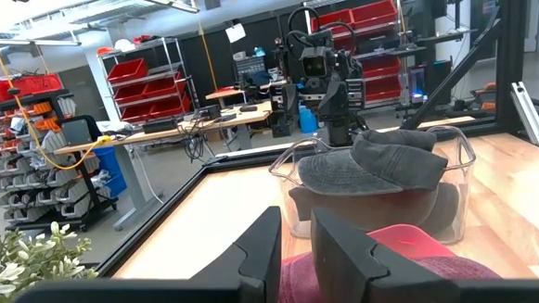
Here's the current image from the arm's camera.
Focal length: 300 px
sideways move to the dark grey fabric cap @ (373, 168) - Right 116 mm.
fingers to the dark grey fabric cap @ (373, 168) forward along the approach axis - 252 mm.
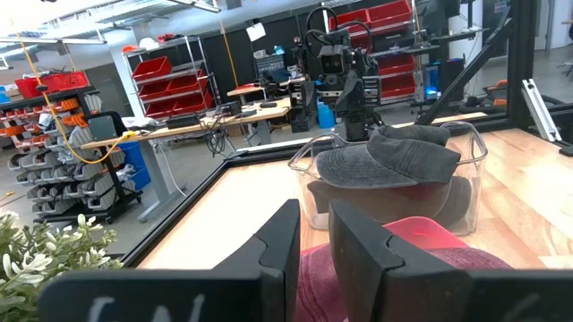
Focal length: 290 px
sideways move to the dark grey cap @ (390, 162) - Right 118 mm.
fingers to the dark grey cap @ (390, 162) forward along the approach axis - 251 mm.
